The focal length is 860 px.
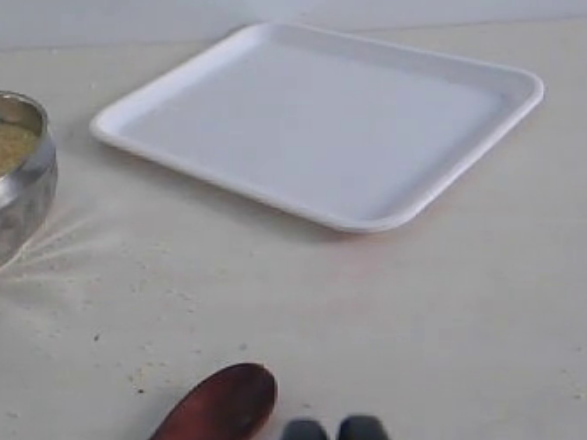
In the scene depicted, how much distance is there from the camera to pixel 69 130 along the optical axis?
24.27 inches

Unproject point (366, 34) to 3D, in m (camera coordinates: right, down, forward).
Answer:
(0.056, -0.144, 0.671)

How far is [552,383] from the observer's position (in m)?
0.35

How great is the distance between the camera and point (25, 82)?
27.36 inches

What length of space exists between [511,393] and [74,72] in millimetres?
473

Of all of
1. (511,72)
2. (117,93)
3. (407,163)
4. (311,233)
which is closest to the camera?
(311,233)

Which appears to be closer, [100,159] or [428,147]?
[428,147]

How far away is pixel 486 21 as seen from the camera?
0.65 meters

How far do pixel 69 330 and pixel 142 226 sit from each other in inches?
3.49

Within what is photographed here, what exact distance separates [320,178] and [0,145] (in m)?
0.18

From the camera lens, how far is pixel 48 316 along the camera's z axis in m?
0.45

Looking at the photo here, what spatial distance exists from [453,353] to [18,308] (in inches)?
8.97

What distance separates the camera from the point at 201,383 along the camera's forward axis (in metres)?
0.38

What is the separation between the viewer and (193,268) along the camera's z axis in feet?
1.51

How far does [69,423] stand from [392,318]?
152 mm

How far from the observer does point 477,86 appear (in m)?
0.57

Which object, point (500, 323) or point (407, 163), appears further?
point (407, 163)

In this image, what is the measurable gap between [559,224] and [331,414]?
0.17 m

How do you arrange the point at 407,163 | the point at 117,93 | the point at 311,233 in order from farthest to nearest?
the point at 117,93, the point at 407,163, the point at 311,233

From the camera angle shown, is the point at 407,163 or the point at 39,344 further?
the point at 407,163

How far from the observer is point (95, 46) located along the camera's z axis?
0.74 metres

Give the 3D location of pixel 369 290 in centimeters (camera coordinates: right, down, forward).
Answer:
(3.7, 3.5, 42.2)

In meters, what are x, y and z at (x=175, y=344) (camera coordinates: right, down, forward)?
(-0.056, 0.060, 0.413)
